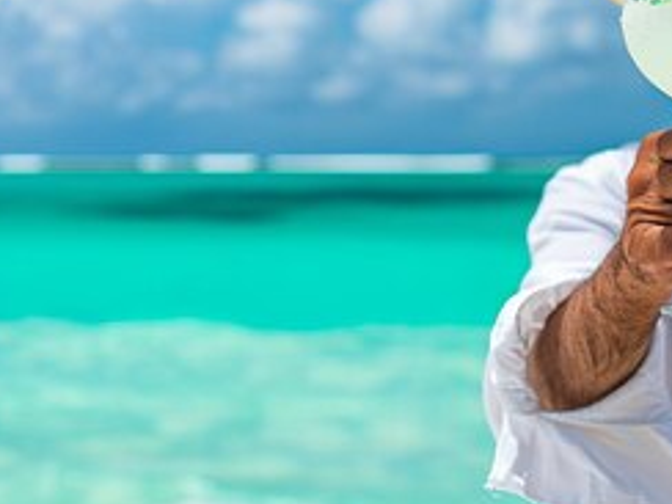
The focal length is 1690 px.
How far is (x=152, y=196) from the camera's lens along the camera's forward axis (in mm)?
42453

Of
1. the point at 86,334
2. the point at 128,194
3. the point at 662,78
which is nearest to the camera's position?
the point at 662,78

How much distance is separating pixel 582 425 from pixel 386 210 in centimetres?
3086

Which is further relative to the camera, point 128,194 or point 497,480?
point 128,194

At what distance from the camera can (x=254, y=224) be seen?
27490 millimetres

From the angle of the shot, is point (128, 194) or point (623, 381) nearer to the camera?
point (623, 381)

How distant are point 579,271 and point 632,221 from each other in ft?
0.99

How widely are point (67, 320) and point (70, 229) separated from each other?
1434 cm

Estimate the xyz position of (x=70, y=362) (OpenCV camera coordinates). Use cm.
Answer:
(-155, 64, 982)

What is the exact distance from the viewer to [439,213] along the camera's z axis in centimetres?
3098

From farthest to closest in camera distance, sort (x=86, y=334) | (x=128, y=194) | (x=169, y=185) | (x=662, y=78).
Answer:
(x=169, y=185), (x=128, y=194), (x=86, y=334), (x=662, y=78)

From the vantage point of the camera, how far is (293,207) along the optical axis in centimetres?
3363

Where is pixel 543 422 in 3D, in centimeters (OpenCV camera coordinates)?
(19, 16, 156)

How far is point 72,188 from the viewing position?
49.8m

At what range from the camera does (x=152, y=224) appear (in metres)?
28.0

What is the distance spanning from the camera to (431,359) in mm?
9749

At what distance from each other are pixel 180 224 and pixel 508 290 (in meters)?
13.9

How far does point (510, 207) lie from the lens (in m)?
32.0

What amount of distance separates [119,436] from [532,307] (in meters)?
5.86

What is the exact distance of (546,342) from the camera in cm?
154

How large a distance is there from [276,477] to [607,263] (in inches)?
201

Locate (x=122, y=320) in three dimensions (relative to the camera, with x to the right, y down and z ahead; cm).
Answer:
(-153, 49, 1203)
